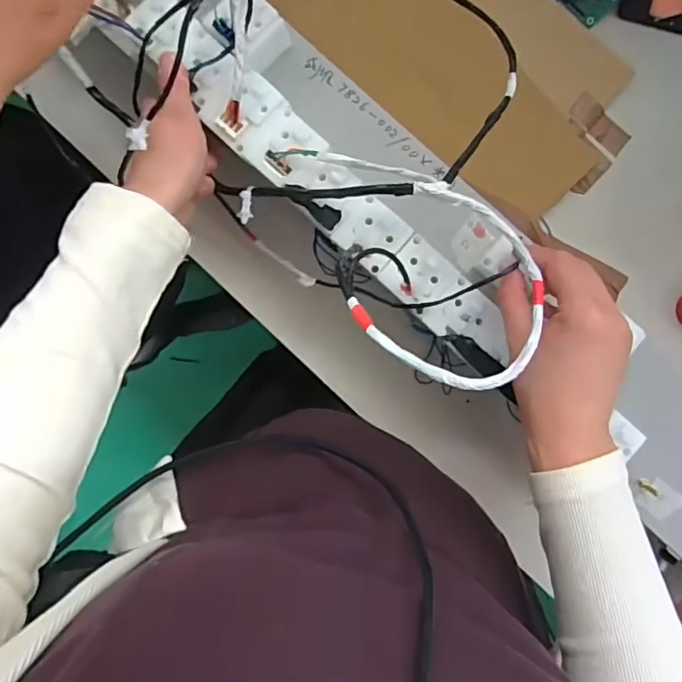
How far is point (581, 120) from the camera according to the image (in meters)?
0.50

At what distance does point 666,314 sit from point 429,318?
25.9 centimetres

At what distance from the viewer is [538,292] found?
1.040ft

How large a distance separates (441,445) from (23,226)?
0.40m

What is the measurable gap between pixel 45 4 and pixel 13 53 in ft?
0.10

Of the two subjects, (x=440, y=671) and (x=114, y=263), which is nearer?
(x=440, y=671)

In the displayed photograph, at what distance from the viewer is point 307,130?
40.0 centimetres

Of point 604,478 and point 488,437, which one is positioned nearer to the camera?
point 604,478

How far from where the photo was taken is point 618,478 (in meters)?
0.34

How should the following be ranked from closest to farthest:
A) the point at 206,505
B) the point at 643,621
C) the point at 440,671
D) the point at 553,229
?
1. the point at 440,671
2. the point at 643,621
3. the point at 206,505
4. the point at 553,229

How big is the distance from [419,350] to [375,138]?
0.642 feet

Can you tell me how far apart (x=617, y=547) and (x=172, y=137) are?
15.13 inches

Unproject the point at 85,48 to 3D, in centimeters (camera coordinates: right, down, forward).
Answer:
(-21.1, -24.4, 45.4)

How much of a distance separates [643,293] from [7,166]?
0.55m

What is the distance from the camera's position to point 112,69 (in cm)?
46.2

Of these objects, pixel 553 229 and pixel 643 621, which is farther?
pixel 553 229

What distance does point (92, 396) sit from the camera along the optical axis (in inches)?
14.08

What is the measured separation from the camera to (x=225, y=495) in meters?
0.39

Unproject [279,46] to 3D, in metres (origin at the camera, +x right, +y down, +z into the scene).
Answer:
(-0.050, -0.242, 0.432)

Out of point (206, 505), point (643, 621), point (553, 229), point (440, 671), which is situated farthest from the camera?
point (553, 229)

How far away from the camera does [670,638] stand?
32.9 centimetres

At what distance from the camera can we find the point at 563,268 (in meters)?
0.33

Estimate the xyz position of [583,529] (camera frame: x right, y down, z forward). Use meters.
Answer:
(0.144, 0.110, 0.330)
